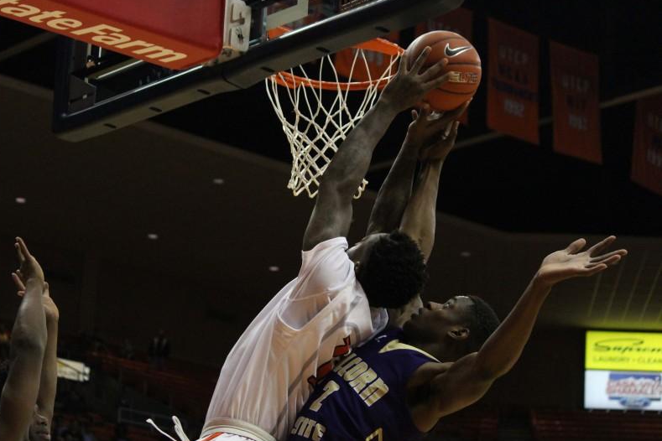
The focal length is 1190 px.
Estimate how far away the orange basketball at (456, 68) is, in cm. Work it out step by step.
Edges: (443, 30), (443, 112)
Real span ≈ 27.7 cm
Span in the image = 112 - 30 = 82 px
Depth = focal length × real span / span in the image = 1190 × 27.7 / 82 = 402.0 cm
